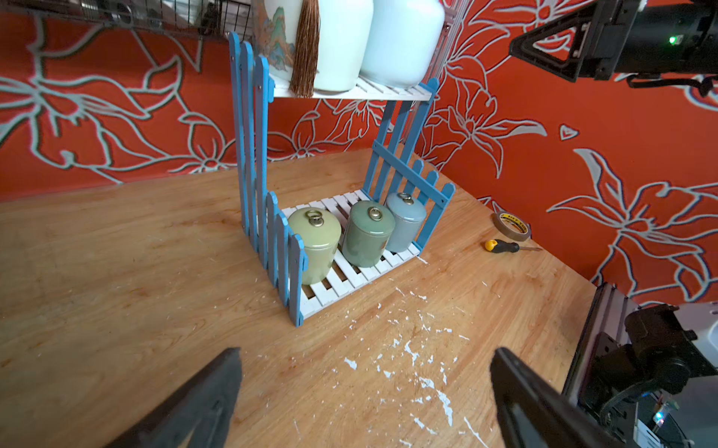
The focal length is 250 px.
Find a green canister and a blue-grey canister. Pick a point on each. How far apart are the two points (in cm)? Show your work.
Green canister: at (370, 227), depth ~ 40.3 cm
Blue-grey canister: at (407, 209), depth ~ 45.6 cm
Difference in the image plane ~ 7.5 cm
Depth difference = 45.6 - 40.3 = 5.3 cm
Total distance = sqrt(difference in the image plane**2 + depth difference**2) = sqrt(7.5**2 + 5.3**2) = 9.2 cm
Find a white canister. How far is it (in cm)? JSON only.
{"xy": [407, 24], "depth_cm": 30.5}
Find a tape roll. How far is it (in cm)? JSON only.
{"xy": [509, 224], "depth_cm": 73.2}
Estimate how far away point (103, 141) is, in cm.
43.5
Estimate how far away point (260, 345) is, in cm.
33.4
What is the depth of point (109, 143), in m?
0.442
